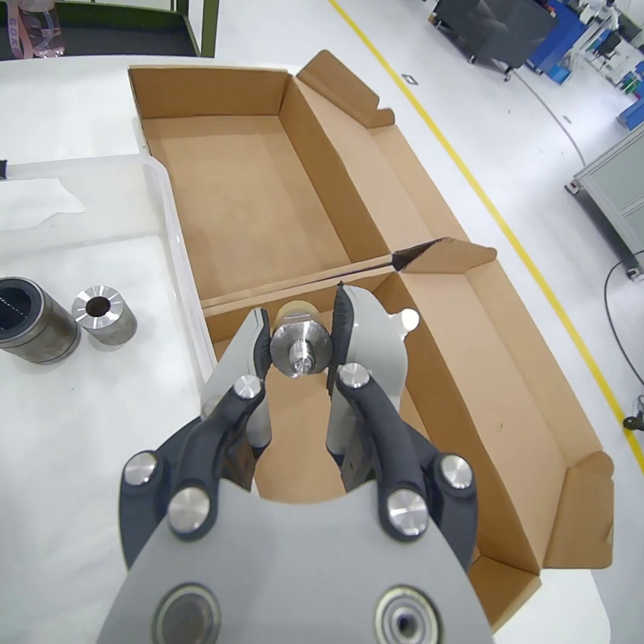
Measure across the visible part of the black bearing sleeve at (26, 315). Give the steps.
Actual span ≈ 5.4 cm
Opposite edges: (10, 353), (40, 286)
Span in the image = √((40 - 10)² + (353 - 286)²) = 73 px
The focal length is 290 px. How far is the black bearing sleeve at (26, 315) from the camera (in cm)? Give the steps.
Depth = focal length · actual span / span in the image = 290 · 5.4 / 73 = 21.5 cm
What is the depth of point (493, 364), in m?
0.366
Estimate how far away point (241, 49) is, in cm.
150.8
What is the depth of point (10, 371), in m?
0.241
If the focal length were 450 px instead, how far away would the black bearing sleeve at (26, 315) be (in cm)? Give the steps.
Depth = focal length · actual span / span in the image = 450 · 5.4 / 73 = 33.3 cm
